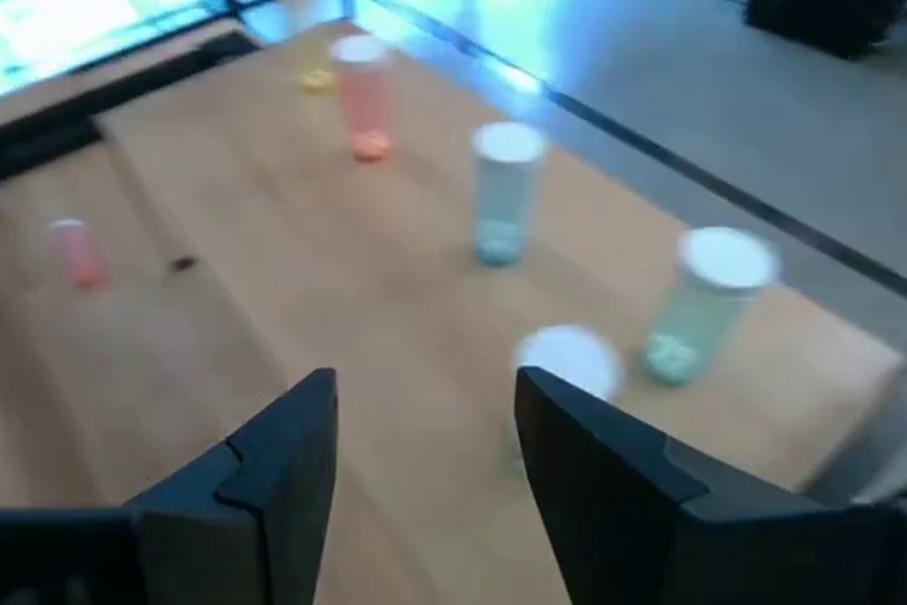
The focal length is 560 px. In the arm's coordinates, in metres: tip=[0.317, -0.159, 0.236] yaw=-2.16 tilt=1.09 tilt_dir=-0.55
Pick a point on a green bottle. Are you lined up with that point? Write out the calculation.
Green bottle: pixel (701, 311)
Going straight down, the gripper lands at: (440, 551)
Gap right in the image ~ 0.088 m
Gap up in the image ~ 0.055 m
Image right, in the arm's axes = (cos(yaw), sin(yaw)) = (cos(-2.16), sin(-2.16)) = (-0.556, -0.831)
Image up, in the arm's axes = (-sin(yaw), cos(yaw)) = (0.831, -0.556)
Move = gap right * image right + gap up * image up = 0.088 * (-0.556, -0.831) + 0.055 * (0.831, -0.556) = (-0.003, -0.104) m
New position = tip + move = (0.317, -0.159) + (-0.003, -0.104) = (0.314, -0.263) m
Length of the move = sqrt((-0.003)**2 + (-0.104)**2) = 0.104 m
Lined up (within 0.02 m)? 0.104 >= 0.02, so no
